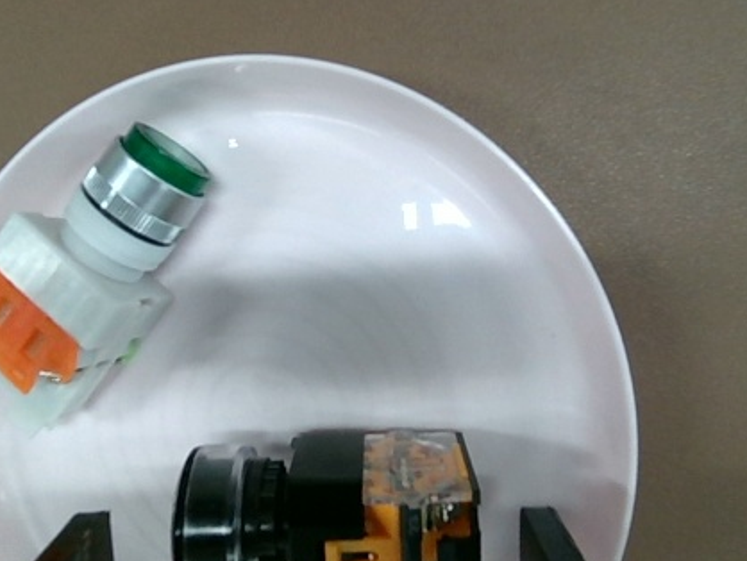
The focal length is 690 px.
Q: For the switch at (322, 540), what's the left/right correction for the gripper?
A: right 0.2 centimetres
